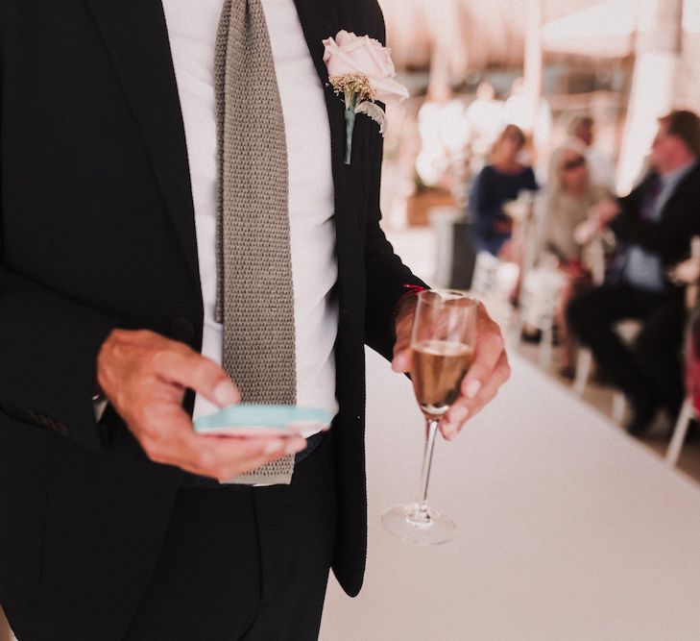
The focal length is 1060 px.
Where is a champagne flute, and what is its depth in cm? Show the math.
Location: (435, 397)
Endpoints: (418, 543), (448, 291)
Span in the image = sqrt((448 - 418)**2 + (543 - 291)**2) = 254 px
True span ~ 20.5 cm
Depth = focal length * true span / span in the image = 1060 * 20.5 / 254 = 85.6 cm
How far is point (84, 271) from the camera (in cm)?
73.9
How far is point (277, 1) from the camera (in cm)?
84.1
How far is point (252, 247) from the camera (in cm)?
77.0
